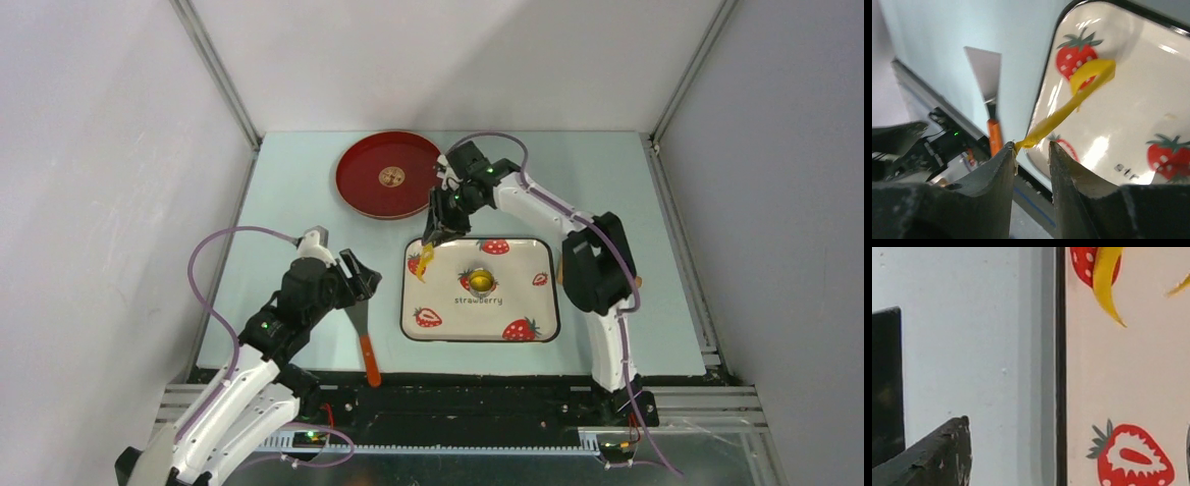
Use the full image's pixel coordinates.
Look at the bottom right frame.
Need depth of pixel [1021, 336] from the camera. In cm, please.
29.5
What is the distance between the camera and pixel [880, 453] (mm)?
258
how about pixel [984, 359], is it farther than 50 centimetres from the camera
no
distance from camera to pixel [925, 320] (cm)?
27.2
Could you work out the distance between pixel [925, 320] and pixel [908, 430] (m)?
0.056
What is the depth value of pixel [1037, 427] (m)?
0.294
